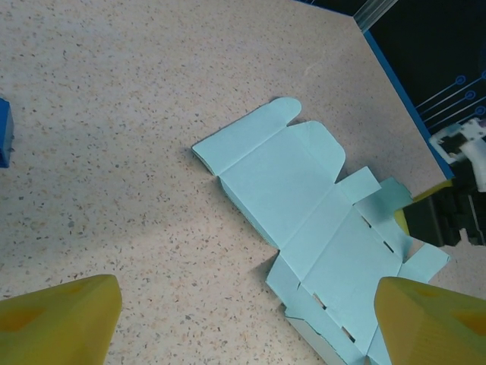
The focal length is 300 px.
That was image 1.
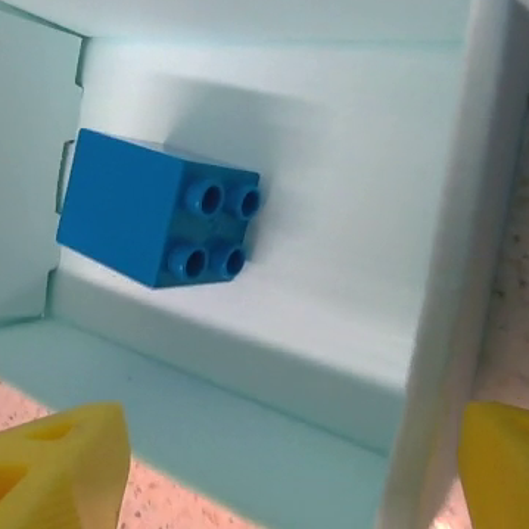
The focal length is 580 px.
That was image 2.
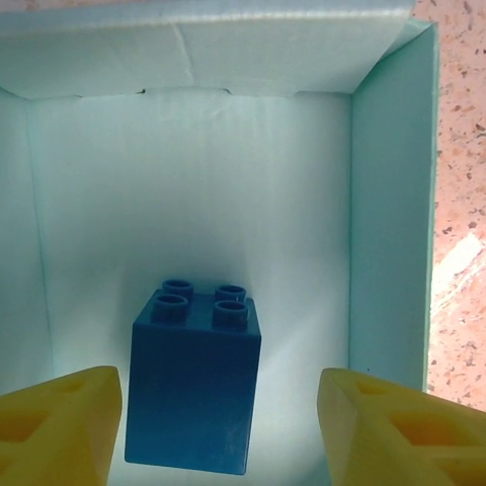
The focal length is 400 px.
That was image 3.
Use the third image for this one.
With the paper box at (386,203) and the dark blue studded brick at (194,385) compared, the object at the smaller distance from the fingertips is the dark blue studded brick.
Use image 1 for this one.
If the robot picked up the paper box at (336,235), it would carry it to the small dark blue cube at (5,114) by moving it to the left in the frame.
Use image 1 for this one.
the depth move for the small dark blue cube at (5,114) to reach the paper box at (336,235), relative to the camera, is farther
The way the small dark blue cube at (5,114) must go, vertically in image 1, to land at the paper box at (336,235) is down.
